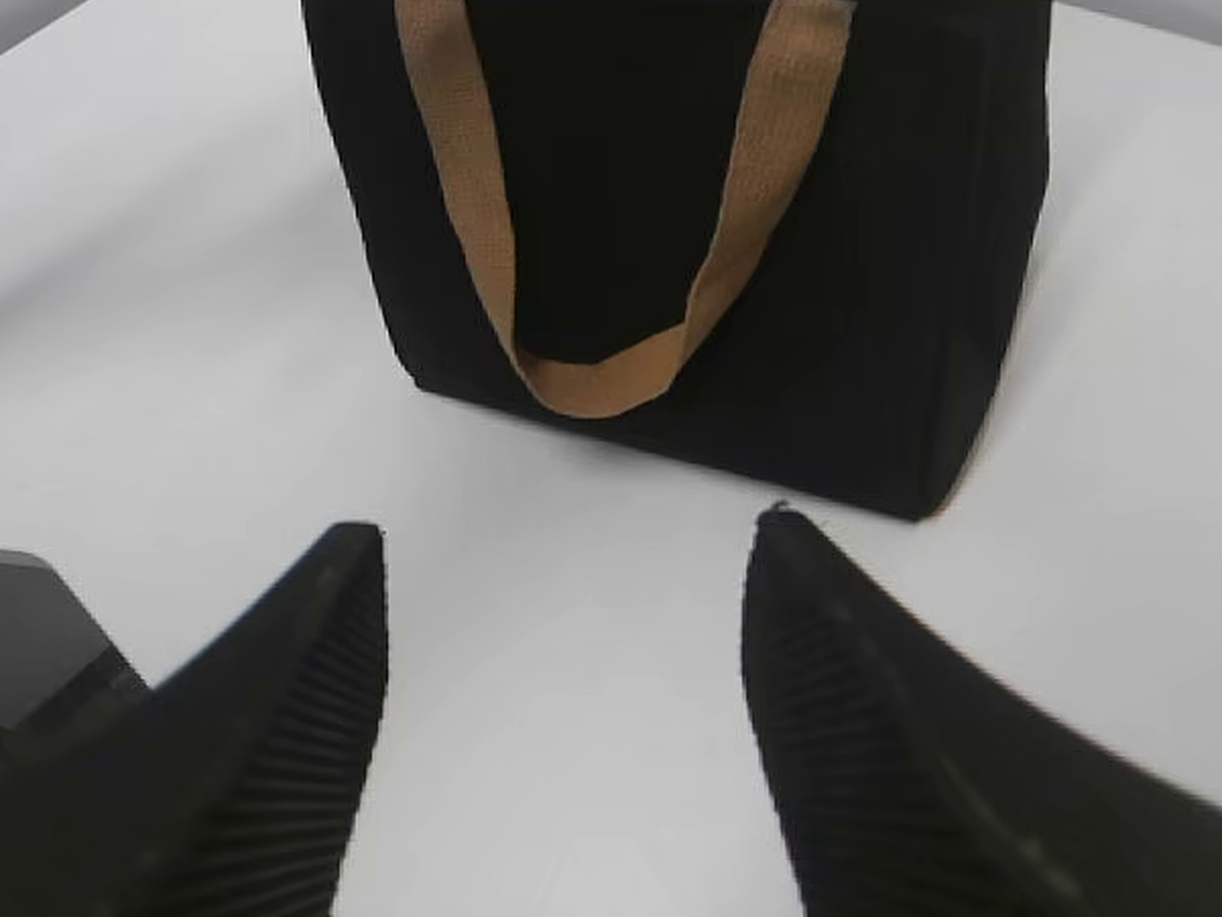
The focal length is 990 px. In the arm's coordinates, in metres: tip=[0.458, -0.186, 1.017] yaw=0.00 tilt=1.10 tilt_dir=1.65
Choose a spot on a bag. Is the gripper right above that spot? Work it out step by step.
Bag: pixel (700, 200)
Going straight down, the gripper lands: below the picture
Error right in the picture: about 0.031 m
Error up in the picture: about 0.191 m
Picture right, in the arm's axes = (cos(yaw), sin(yaw)) = (cos(0.00), sin(0.00)) = (1.000, 0.000)
Picture up, in the arm's axes = (-sin(yaw), cos(yaw)) = (0.000, 1.000)
Move = error right * picture right + error up * picture up = 0.031 * (1.000, 0.000) + 0.191 * (0.000, 1.000) = (0.031, 0.191) m
Target = tip + move = (0.458, -0.186) + (0.031, 0.191) = (0.489, 0.005) m
Length of the move = sqrt(0.031^2 + 0.191^2) = 0.193 m
Lined up (within 0.02 m)? 0.193 >= 0.02, so no
